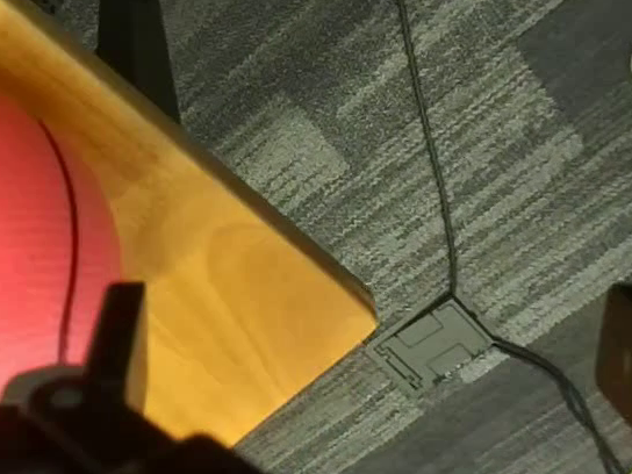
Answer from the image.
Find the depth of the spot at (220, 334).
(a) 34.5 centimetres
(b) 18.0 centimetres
(a)
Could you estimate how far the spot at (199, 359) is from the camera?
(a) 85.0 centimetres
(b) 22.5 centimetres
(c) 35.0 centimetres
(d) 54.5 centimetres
(c)
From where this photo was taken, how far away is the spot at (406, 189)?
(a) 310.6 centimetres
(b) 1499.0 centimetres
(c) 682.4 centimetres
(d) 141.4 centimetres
(d)
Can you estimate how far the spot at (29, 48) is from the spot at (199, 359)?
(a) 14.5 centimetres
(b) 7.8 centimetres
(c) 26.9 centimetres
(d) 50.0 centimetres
(a)
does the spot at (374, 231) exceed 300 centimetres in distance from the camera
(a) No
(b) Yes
(a)
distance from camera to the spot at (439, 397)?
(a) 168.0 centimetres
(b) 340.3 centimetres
(a)
